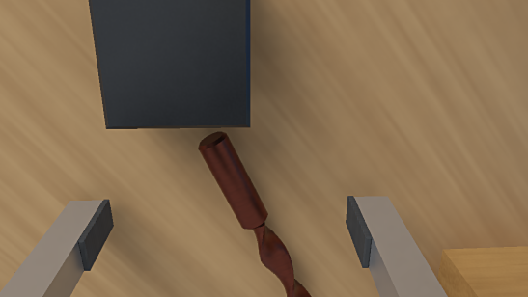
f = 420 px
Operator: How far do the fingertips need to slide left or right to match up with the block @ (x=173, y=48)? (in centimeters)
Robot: Roughly 1.3 cm left.
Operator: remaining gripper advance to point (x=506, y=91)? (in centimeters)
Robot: I'd say 1.0 cm.
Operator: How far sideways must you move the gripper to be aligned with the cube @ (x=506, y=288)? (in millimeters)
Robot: Should be 103 mm right.
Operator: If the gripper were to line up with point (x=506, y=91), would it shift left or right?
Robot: Easy: right.
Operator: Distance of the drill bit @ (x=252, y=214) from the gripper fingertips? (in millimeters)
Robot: It measures 11 mm.
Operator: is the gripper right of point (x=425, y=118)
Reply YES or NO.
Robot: NO.
